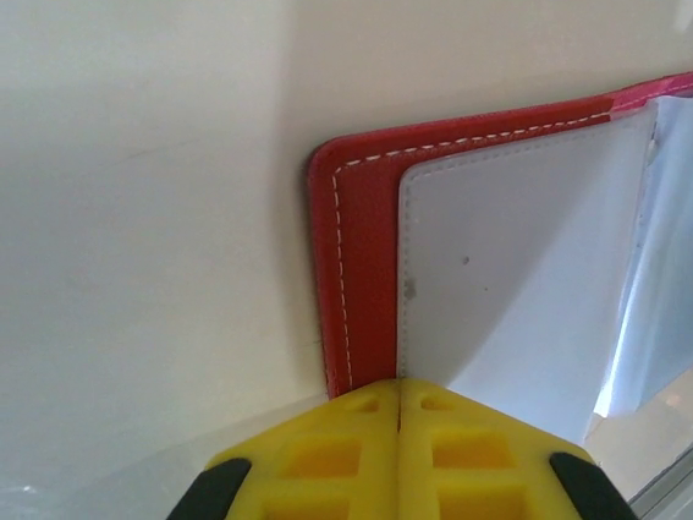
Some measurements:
In which lateral direction, left or right, does the wallet sit relative to the gripper? Return JSON.
Answer: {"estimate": "right"}
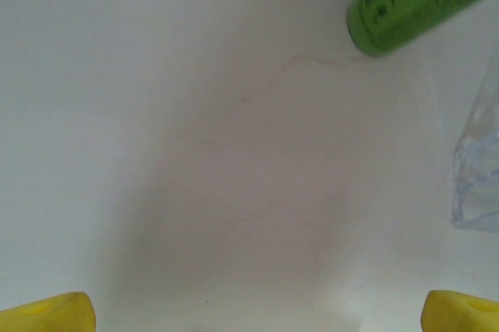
In which lateral direction, left or right, does the green bottle sit relative to the gripper? Return JSON.
Answer: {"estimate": "right"}
